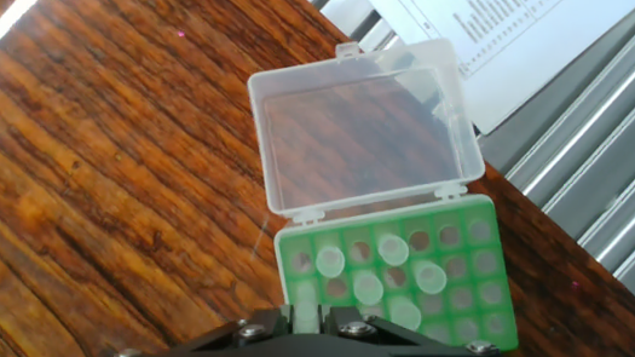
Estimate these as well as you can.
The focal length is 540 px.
what depth is the spot at (61, 231) at
In centimeters, please.
43.9cm, roughly.
Tell me the distance from the camera to the spot at (134, 236). In centimeters, please.
About 44.0cm.
What is the true 3D distance from the spot at (497, 42) to the spot at (387, 40)? In centimeters, please.
My estimate is 8.7cm.
Range to the spot at (571, 115)? In centimeters, please.
43.9cm, roughly.
Distance, the spot at (61, 231) to the spot at (325, 26)? In centimeters, please.
Somewhere around 26.8cm.
Distance from camera to the spot at (387, 40): does it exceed 90cm?
no
Straight-line distance, the spot at (571, 115) to the spot at (65, 307)? In centimeters, please.
approx 43.4cm
